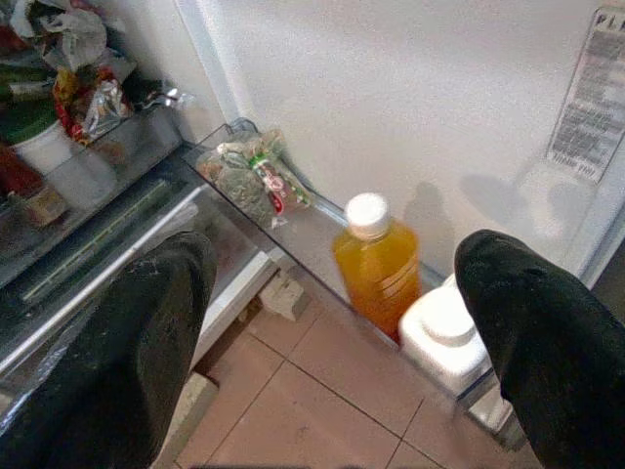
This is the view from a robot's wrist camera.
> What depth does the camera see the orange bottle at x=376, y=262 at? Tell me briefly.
Around 29.6 centimetres.
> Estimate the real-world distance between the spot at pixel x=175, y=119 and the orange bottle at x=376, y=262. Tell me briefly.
About 60.3 centimetres apart.
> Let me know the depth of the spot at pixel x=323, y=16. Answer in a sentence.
The camera is 38.5 centimetres from the spot at pixel x=323, y=16.
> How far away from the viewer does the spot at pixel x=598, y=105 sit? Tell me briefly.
Somewhere near 25.7 centimetres.
